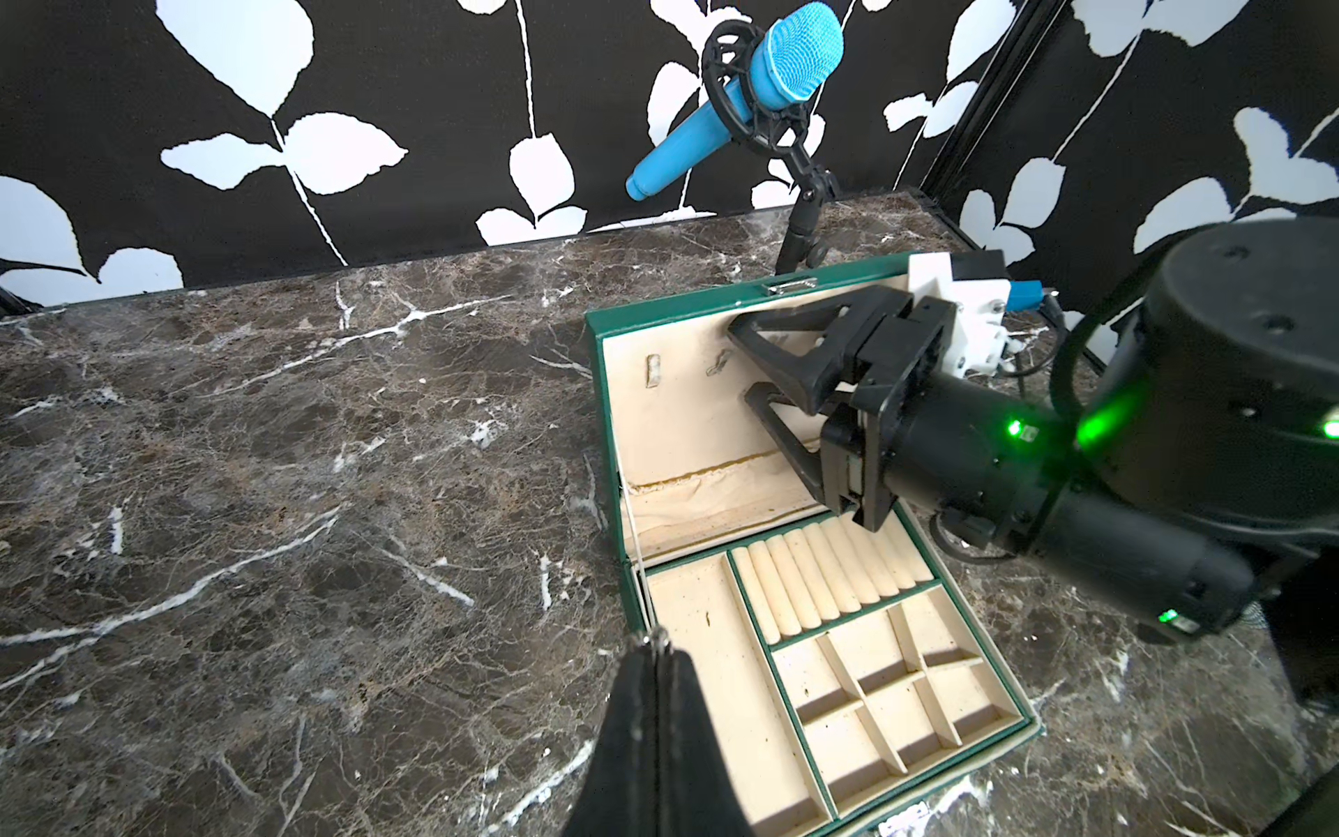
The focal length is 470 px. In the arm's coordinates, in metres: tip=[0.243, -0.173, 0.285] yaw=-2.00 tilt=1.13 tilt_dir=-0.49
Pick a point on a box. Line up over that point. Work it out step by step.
Box: pixel (862, 692)
Spot straight below the gripper: (608, 755)
Error right in the picture ≈ 0.161 m
Error up in the picture ≈ 0.030 m
Picture right, in the arm's axes = (cos(yaw), sin(yaw)) = (cos(-2.00), sin(-2.00)) = (-0.416, -0.909)
Picture up, in the arm's axes = (-sin(yaw), cos(yaw)) = (0.909, -0.416)
Move = error right × picture right + error up × picture up = 0.161 × (-0.416, -0.909) + 0.030 × (0.909, -0.416) = (-0.040, -0.159) m
New position = tip + move = (0.243, -0.173) + (-0.040, -0.159) = (0.203, -0.332) m
Length of the move = √((-0.040)² + (-0.159)²) = 0.164 m
Lined up before moving (within 0.02 m)? 0.164 ≥ 0.02, so no
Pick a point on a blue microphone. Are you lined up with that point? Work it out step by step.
Blue microphone: pixel (797, 56)
Spot straight below the gripper: (608, 755)
Error right in the picture ≈ 0.092 m
Error up in the picture ≈ 0.333 m
Picture right, in the arm's axes = (cos(yaw), sin(yaw)) = (cos(-2.00), sin(-2.00)) = (-0.416, -0.909)
Picture up, in the arm's axes = (-sin(yaw), cos(yaw)) = (0.909, -0.416)
Move = error right × picture right + error up × picture up = 0.092 × (-0.416, -0.909) + 0.333 × (0.909, -0.416) = (0.264, -0.222) m
New position = tip + move = (0.243, -0.173) + (0.264, -0.222) = (0.507, -0.395) m
Length of the move = √(0.264² + (-0.222)²) = 0.345 m
Lined up (within 0.02 m)? 0.345 ≥ 0.02, so no
